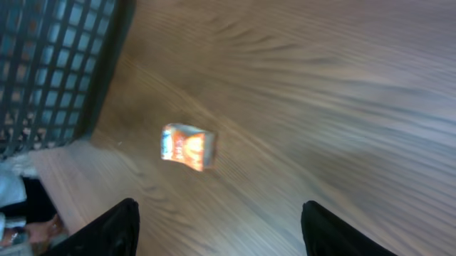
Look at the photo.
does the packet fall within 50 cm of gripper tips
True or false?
true
